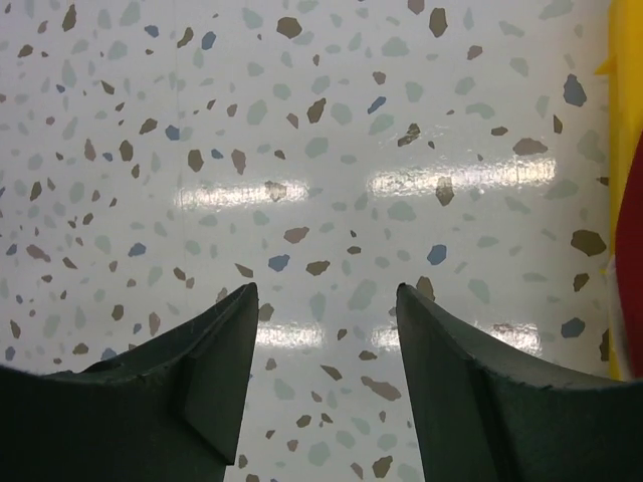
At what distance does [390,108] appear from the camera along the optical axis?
28.6 cm

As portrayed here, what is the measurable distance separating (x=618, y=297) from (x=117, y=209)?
1.212 feet

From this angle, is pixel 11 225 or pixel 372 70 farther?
pixel 11 225

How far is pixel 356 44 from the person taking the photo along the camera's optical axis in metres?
0.291

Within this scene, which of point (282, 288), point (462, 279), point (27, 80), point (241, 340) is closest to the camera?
point (241, 340)

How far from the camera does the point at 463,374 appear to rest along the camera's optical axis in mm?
76

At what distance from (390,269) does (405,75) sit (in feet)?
0.460

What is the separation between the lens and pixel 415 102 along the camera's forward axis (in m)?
0.282

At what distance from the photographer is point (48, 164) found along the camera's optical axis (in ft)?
1.213

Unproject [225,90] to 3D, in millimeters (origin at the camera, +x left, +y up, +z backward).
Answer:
(85, 127, -320)

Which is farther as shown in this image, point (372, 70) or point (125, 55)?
point (125, 55)

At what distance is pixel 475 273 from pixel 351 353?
0.109 metres

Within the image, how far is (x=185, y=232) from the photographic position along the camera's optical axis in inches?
13.13

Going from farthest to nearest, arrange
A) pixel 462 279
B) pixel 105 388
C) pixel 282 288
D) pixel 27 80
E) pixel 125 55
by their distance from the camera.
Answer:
pixel 27 80, pixel 125 55, pixel 282 288, pixel 462 279, pixel 105 388

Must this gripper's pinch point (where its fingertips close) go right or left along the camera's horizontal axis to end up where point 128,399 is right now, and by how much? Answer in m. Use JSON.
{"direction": "left", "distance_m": 0.027}

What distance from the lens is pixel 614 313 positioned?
18.1cm

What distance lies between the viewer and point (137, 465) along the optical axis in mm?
63

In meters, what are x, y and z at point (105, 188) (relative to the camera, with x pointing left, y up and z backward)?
(0.202, 0.053, -0.353)

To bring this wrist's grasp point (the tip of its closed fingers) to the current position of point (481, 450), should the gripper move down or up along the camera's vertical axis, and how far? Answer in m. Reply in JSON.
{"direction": "down", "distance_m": 0.017}

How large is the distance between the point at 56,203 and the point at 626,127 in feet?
1.449

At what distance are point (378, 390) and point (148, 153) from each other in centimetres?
27.4

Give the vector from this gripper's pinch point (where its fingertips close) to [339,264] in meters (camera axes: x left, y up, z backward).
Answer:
(-0.009, 0.005, -0.150)

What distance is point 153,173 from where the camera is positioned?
34.0cm

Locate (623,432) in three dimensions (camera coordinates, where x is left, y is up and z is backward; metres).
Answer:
(-0.030, -0.019, -0.040)

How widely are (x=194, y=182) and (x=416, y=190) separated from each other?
0.182 m

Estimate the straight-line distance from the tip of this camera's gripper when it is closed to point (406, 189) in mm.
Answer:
159
